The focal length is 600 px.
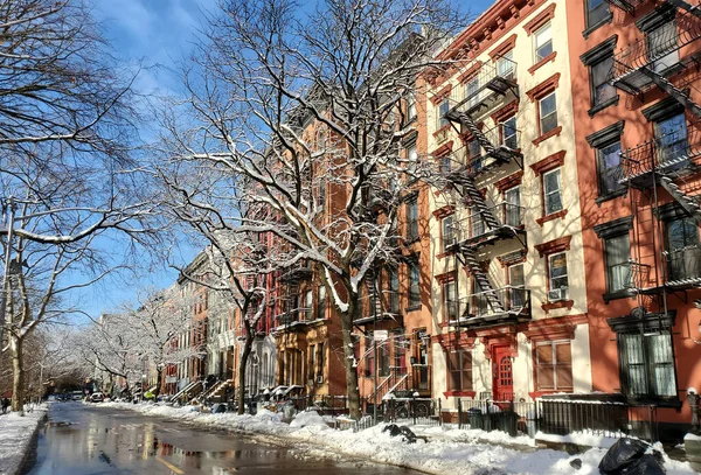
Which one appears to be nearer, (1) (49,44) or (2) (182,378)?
(1) (49,44)

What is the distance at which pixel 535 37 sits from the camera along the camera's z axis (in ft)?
77.0

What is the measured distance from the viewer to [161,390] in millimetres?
75688

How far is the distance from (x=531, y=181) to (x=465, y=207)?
3567mm

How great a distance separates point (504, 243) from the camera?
928 inches

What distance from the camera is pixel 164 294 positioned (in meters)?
65.4

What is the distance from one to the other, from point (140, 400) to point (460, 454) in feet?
197

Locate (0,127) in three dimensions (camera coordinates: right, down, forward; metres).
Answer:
(-5.75, -1.80, 9.81)

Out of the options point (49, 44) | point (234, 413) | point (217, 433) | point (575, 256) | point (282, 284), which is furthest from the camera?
point (282, 284)

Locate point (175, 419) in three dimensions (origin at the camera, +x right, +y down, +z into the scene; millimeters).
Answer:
(-10528, 10985, 36000)

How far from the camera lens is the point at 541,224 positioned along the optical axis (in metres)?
21.9

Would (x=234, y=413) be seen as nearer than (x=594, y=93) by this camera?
No

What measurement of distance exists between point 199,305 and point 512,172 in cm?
4977

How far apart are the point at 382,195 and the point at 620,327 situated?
13920mm

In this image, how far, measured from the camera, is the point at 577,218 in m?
20.3

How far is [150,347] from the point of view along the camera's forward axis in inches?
2571

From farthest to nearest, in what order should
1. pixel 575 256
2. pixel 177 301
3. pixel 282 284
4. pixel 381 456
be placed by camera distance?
pixel 177 301 > pixel 282 284 > pixel 575 256 > pixel 381 456

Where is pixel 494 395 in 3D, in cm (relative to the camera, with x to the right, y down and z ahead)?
(557, 609, 2305)

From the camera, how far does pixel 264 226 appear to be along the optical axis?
23922 mm

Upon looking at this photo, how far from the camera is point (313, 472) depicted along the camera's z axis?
12.4m

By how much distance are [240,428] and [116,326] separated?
1996 inches

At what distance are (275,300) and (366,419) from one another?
75.8ft

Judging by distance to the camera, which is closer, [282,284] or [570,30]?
[570,30]
